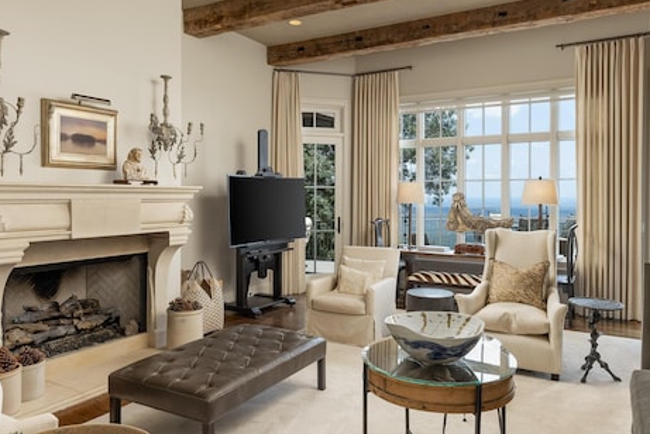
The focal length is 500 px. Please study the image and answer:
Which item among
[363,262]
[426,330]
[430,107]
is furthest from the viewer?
[430,107]

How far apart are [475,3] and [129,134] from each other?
11.2 feet

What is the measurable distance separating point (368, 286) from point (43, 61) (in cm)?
293

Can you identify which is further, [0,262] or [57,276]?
[57,276]

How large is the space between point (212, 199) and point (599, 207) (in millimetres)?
4148

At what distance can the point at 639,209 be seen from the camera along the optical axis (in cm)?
483

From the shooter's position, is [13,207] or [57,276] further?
[57,276]

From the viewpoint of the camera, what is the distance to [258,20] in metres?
4.62

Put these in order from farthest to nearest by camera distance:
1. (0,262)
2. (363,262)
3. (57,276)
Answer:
(363,262) > (57,276) > (0,262)

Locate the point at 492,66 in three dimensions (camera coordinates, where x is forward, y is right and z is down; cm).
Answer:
(574, 200, -179)

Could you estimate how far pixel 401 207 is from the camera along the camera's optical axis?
649cm

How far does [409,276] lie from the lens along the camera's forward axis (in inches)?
212

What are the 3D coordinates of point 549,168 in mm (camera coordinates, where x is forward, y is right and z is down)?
(5581, 2589, -562)

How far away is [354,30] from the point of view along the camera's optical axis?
562 cm

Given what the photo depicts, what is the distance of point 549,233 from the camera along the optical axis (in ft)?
12.9

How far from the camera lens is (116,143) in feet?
12.9

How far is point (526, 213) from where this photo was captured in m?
5.77

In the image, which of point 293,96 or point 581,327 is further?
point 293,96

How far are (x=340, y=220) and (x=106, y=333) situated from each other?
11.0ft

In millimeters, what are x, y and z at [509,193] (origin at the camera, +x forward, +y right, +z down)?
(5858, 2224, -282)

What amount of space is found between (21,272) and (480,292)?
131 inches

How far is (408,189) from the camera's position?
5.85 m

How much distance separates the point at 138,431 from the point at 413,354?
110 centimetres
